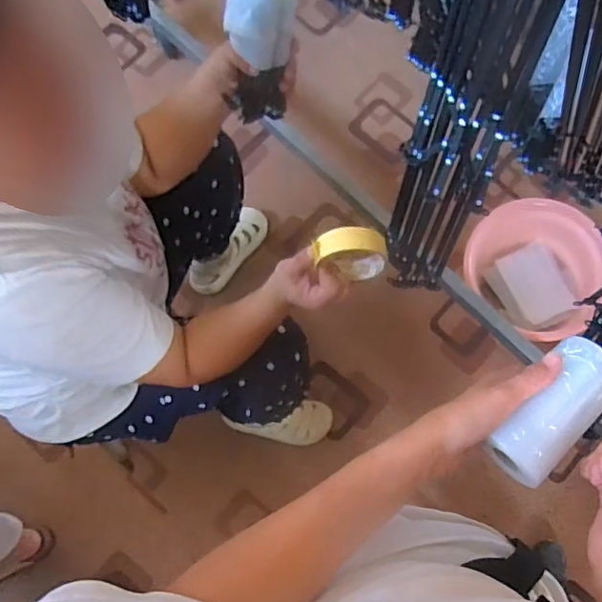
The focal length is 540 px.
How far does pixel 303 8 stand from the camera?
5.739 feet

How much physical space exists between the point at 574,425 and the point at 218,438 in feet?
3.664

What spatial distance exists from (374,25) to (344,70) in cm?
15.9

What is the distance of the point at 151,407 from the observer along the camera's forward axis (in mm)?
979

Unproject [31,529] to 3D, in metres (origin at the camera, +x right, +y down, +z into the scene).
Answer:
(-0.576, 0.516, 1.270)

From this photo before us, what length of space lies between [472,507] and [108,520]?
2.808 feet

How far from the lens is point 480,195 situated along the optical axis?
2.186ft

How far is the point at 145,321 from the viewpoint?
805 millimetres

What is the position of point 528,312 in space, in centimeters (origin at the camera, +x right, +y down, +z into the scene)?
(58.7, 2.8, 133.9)

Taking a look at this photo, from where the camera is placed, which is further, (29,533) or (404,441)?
(29,533)

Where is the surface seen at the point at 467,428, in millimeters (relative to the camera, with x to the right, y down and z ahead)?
(111, 84, 338)

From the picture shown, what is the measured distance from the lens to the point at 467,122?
2.016 ft

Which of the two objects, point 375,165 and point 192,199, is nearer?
point 192,199

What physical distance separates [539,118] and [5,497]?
1.380 m

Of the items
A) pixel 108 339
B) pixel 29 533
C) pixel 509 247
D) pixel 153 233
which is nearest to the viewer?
pixel 108 339

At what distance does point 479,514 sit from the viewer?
119.6 centimetres

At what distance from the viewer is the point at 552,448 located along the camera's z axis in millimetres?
336

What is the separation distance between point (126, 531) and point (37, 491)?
8.65 inches

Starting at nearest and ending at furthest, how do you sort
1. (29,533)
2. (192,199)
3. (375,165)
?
(192,199) < (29,533) < (375,165)

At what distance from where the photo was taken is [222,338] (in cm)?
82.5

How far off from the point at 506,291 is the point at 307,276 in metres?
0.838

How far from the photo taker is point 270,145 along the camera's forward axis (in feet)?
5.384
